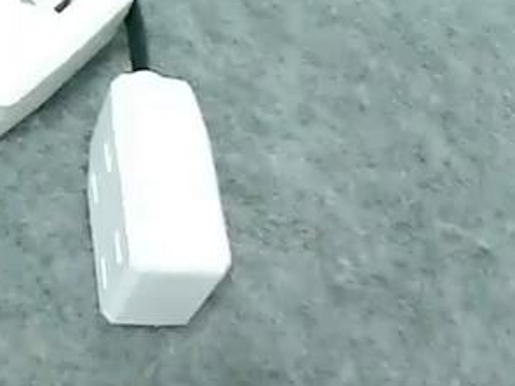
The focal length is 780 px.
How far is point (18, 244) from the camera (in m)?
0.17
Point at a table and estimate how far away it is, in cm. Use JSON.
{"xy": [394, 129], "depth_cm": 24.5}
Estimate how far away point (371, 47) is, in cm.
25.3
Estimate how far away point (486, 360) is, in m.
0.23
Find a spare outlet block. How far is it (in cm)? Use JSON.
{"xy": [159, 206], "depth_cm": 15.6}
